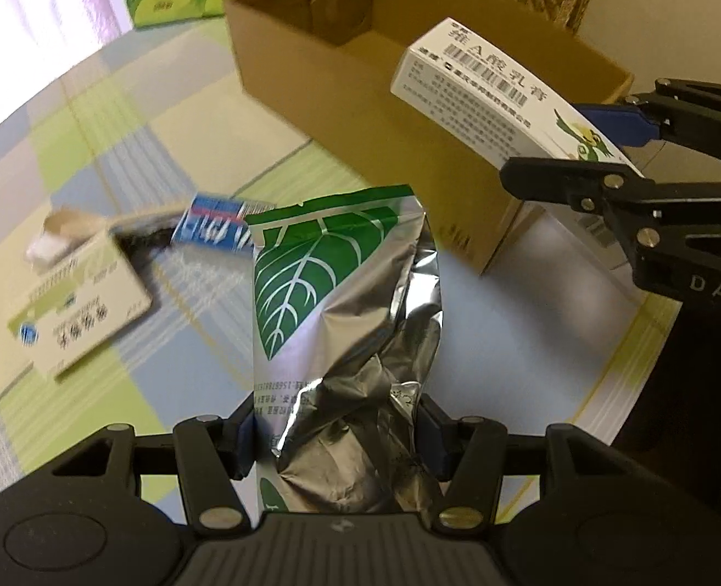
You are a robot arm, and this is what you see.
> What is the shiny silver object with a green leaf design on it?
A foil packet
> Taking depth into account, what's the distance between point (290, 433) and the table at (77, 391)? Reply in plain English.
That's roughly 27 cm.
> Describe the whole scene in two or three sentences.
Black gripper jaws at the bottom hold a packet over a surface covered with a pastel checked cloth, while another black gripper on the right holds a carton by an open cardboard box. A few other small items, including a blue packet and a small white and green box, lie on the cloth to the left.
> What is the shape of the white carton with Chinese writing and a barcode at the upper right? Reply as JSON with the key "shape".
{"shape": "long rectangular box"}
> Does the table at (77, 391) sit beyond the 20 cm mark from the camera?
Yes
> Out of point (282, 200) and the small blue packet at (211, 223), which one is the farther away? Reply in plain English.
Point (282, 200) sits farther back.
